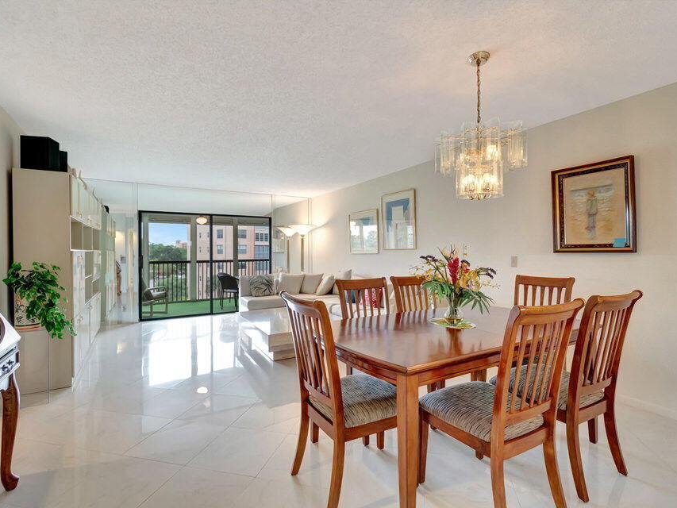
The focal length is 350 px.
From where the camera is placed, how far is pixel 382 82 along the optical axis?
243cm

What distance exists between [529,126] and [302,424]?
3.21 m

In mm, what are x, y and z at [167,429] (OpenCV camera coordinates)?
(-1128, 1161, 2390)

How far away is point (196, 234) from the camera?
654 cm

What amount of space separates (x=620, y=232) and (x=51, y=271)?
461cm

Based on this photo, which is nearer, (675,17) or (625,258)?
(675,17)

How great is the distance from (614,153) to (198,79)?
10.4ft

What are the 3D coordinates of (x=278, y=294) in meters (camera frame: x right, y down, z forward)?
(-1.04, 0.70, 6.18)

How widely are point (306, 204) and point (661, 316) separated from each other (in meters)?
5.90

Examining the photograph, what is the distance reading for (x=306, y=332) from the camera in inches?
65.0

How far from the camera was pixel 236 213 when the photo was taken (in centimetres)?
684

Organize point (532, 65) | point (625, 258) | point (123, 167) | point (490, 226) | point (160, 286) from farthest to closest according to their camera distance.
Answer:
point (160, 286) > point (123, 167) > point (490, 226) > point (625, 258) > point (532, 65)

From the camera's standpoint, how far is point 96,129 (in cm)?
342

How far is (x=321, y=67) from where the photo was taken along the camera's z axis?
2.26 m

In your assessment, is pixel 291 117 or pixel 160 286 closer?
pixel 291 117

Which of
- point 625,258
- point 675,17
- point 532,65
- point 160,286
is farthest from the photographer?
point 160,286

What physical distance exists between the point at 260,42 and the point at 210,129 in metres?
1.60

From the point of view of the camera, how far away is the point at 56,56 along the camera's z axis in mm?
2169

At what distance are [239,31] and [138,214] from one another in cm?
502

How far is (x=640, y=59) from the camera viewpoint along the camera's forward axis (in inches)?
83.2

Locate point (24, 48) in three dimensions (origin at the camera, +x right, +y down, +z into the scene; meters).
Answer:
(-1.79, -1.17, 2.08)

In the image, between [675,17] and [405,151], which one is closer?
[675,17]

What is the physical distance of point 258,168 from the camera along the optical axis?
4.89 meters
